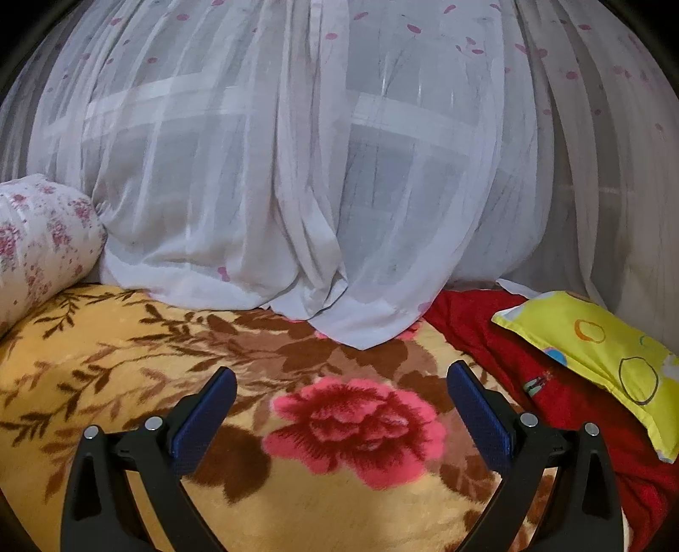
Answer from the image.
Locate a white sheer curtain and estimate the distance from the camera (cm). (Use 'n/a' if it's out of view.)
column 331, row 170, 42 cm
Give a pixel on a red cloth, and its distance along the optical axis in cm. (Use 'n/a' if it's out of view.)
column 552, row 382, 26 cm
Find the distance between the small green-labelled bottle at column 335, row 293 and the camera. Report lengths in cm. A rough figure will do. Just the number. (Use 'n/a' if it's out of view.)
n/a
